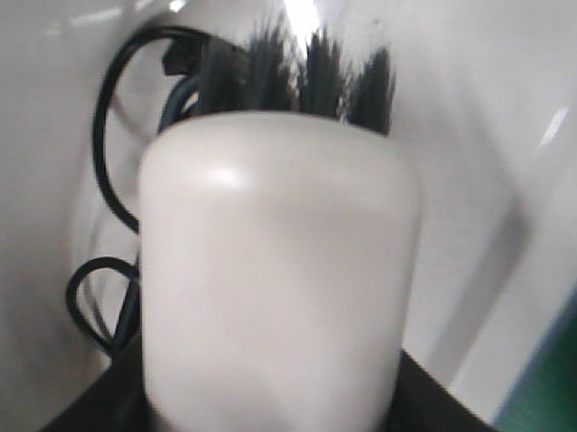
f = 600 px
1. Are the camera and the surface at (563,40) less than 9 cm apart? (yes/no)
no
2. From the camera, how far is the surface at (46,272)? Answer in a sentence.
The range from the camera to the surface at (46,272) is 20.3 cm.
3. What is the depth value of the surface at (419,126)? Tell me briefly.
The depth of the surface at (419,126) is 17.7 cm.
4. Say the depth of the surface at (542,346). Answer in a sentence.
Along the camera's viewing axis, the surface at (542,346) is 18.7 cm out.
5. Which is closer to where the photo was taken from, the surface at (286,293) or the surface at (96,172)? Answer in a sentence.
From the camera's viewpoint, the closer of the surface at (286,293) and the surface at (96,172) is the surface at (286,293).
